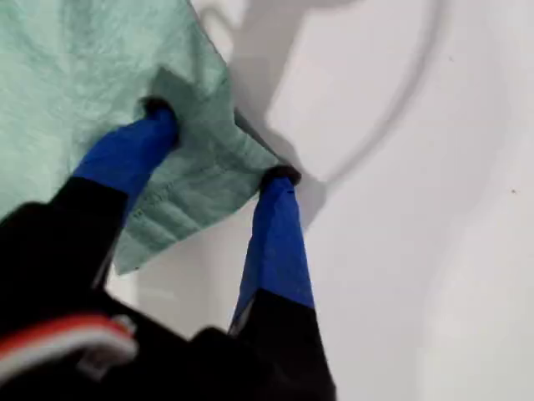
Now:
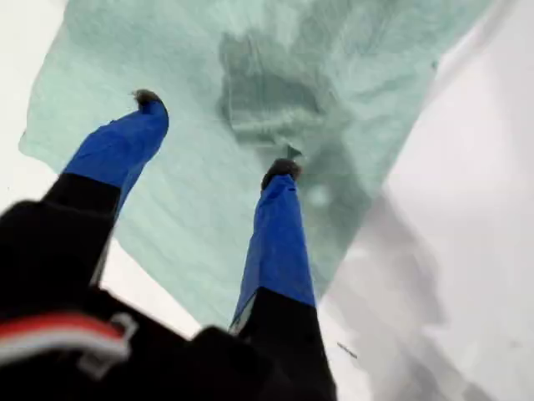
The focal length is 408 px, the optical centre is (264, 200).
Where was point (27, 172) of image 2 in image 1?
out of view
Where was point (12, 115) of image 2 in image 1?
out of view
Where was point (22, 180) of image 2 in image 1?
out of view
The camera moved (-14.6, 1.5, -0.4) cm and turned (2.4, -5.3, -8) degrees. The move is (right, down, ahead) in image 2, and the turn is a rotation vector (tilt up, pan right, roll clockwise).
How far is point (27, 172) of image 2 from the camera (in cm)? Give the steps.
Same point in image 1: out of view, so can't triangulate
Depth ≈ 36.6 cm
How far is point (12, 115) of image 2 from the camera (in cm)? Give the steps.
Same point in image 1: out of view, so can't triangulate
Depth ≈ 33.4 cm
